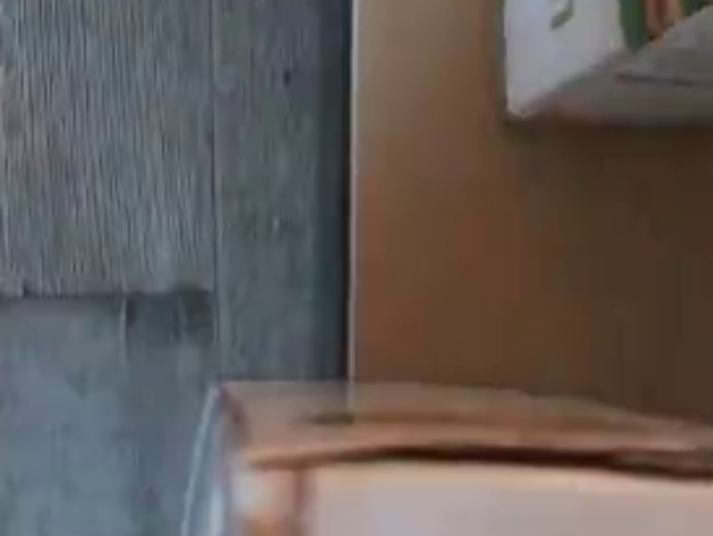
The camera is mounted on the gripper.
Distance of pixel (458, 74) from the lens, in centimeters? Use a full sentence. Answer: Relative to the camera, pixel (458, 74) sits at a depth of 31.9 cm.
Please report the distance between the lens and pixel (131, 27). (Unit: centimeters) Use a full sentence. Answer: The distance from the camera to pixel (131, 27) is 39.2 cm.
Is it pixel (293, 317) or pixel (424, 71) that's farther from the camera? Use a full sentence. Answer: Out of pixel (293, 317) and pixel (424, 71), the one further from the camera is pixel (293, 317).
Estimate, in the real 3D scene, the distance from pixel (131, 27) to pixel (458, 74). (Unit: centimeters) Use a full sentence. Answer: Pixel (131, 27) and pixel (458, 74) are 10.8 cm apart.
